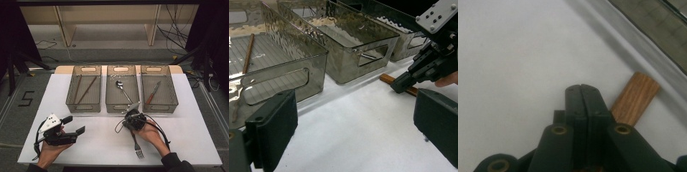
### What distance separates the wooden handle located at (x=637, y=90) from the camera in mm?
107 mm.

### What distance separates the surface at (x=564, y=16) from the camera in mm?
132 mm.

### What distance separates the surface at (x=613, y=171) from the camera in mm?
65 mm.

